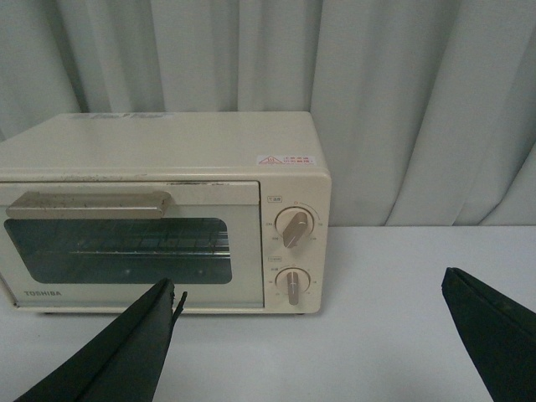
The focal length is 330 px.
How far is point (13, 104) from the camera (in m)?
0.45
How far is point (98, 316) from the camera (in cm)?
41.2
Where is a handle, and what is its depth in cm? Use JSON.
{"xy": [88, 203], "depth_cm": 28.3}
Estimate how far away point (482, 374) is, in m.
0.09
